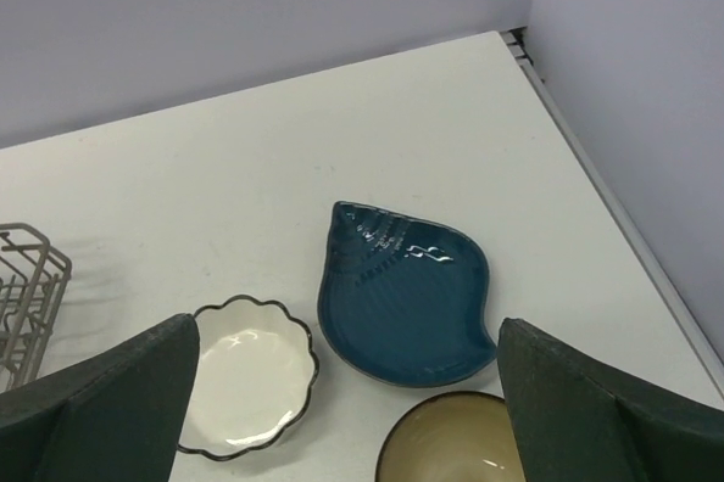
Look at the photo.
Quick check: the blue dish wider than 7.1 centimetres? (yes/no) yes
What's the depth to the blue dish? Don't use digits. forty-nine centimetres
